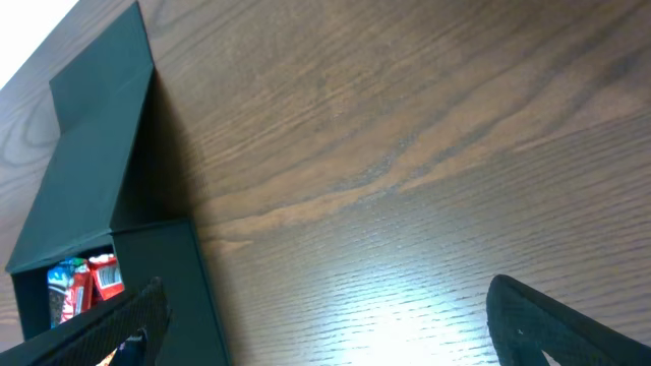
Vertical direction of the lid near (100, 85) from the red snack packet near (105, 269) in the frame: up
Answer: to be horizontally centred in the photo, the red snack packet near (105, 269) moves right.
Horizontal direction the lid near (100, 85) must be moved in the image to align with the gripper: right.
